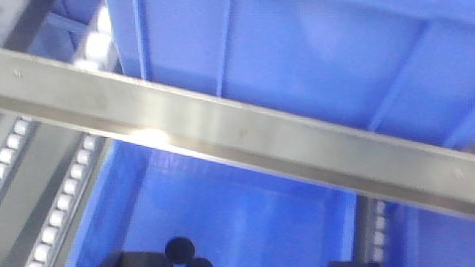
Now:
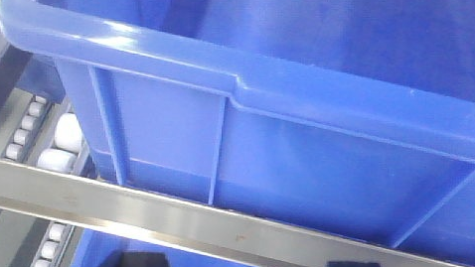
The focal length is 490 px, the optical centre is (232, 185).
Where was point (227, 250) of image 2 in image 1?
[233, 148]
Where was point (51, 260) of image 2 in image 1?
[67, 214]
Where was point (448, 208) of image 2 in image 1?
[413, 81]
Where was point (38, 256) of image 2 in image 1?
[55, 210]
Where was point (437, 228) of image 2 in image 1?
[407, 106]
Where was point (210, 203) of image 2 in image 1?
[218, 96]
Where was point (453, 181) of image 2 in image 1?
[413, 44]
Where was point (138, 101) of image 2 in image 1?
out of view
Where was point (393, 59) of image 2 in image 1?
out of view
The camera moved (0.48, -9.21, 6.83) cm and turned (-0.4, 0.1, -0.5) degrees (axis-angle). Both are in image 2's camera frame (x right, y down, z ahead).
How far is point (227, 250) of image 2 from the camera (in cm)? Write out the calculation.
Same point in image 1: (233, 148)
Lens distortion: small
Without the rotation = (233, 148) rotated by (0.4, -0.1, 0.5) degrees = (232, 145)
Parallax in y = 145 - 250 = -105 px
Pixels from centre = 145 - 185 = -40 px
Depth = (focal length * move down - pixels from centre * move ahead) / parallax = (490 * (-9.21) - (-40) * 6.83) / (-105) = (-4512.9 - (-273.2)) / (-105) = -4239.7 / (-105) = 40.4 cm
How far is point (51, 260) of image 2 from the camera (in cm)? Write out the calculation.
Same point in image 1: (67, 214)
Lens distortion: small
Without the rotation = (67, 214) rotated by (0.4, -0.1, 0.5) degrees = (66, 209)
Parallax in y = 209 - 260 = -51 px
Pixels from centre = 209 - 185 = 24 px
Depth = (focal length * move down - pixels from centre * move ahead) / parallax = (490 * (-9.21) - 24 * 6.83) / (-51) = (-4512.9 - 163.92) / (-51) = -4676.82 / (-51) = 91.7 cm
